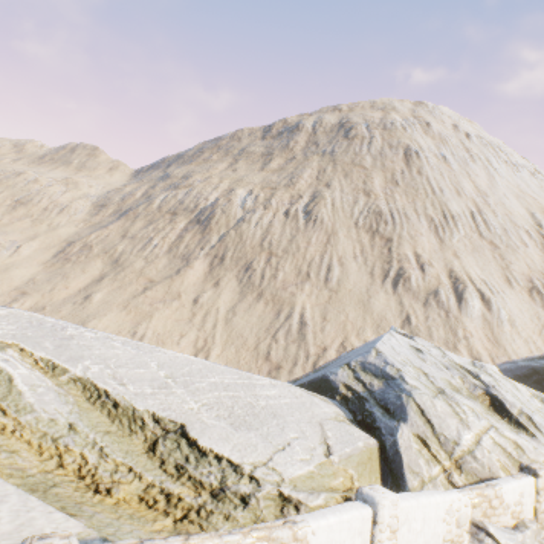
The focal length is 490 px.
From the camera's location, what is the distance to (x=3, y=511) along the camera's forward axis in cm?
851

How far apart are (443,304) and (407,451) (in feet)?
112

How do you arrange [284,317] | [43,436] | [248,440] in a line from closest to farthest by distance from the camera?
[43,436], [248,440], [284,317]

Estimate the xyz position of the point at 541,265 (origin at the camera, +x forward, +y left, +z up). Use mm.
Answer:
(55204, -30144, 956)

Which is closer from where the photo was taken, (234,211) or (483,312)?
(483,312)

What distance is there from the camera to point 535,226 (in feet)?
204

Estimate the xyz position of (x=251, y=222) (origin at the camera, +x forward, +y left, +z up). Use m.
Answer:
(59.72, 2.55, 6.27)

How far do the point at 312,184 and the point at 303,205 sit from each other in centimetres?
594

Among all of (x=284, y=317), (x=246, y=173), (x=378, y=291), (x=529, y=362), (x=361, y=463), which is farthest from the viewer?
(x=246, y=173)

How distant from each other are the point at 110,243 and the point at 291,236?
23.1m

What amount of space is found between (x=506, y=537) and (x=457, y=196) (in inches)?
2281

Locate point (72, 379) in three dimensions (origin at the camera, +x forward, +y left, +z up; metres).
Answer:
(12.51, 5.02, -2.66)

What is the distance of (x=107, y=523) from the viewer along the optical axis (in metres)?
9.68

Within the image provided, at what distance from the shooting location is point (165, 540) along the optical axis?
309 inches

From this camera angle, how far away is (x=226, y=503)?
36.9ft

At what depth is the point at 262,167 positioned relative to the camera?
252 ft

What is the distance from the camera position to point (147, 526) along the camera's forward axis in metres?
10.4

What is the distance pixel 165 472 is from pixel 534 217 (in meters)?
66.4

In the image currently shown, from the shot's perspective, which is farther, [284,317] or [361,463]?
[284,317]

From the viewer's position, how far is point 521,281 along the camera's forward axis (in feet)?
171

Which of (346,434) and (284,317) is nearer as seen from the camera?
(346,434)

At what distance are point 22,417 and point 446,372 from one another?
594 inches

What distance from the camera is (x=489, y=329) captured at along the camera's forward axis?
44413mm
